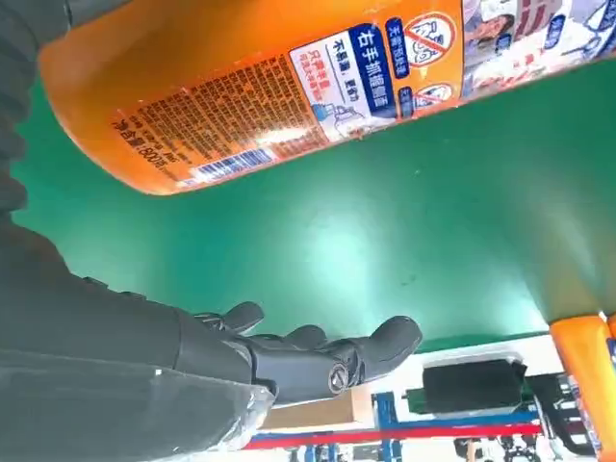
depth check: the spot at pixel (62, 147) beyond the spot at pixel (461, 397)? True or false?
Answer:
False
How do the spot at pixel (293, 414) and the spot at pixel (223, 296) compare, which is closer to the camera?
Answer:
The spot at pixel (223, 296)
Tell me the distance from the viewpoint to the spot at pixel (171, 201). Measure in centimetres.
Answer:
About 31.6 centimetres
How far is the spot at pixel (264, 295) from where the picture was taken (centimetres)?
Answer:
About 50.2 centimetres
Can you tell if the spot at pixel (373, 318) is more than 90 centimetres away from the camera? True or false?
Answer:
False
